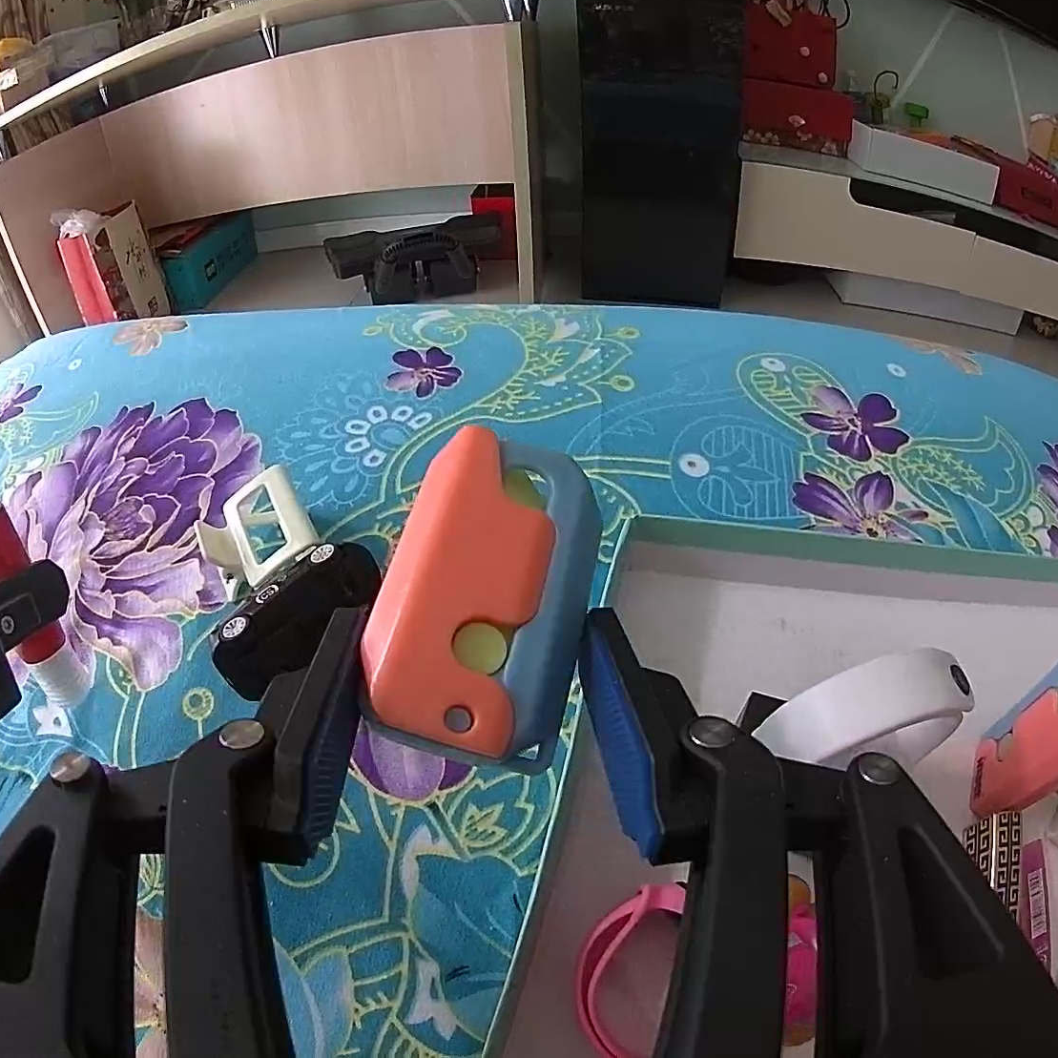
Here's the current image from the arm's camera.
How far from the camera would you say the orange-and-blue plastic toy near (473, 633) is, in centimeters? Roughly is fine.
11
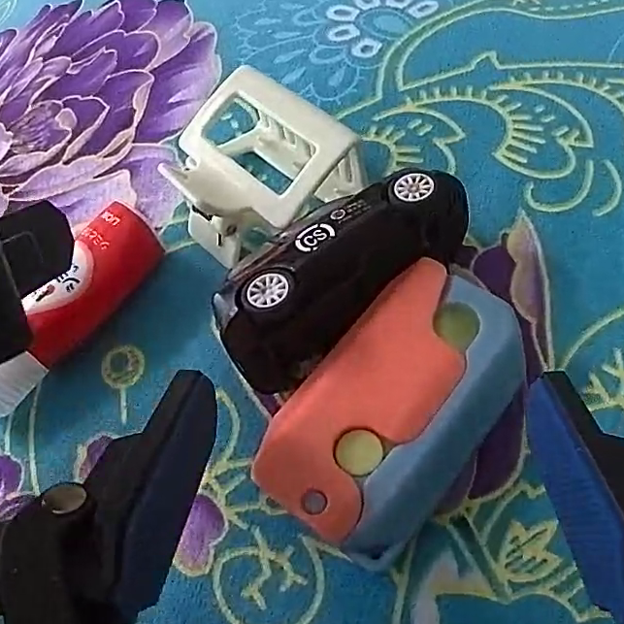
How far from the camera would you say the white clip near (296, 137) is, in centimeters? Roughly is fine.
17
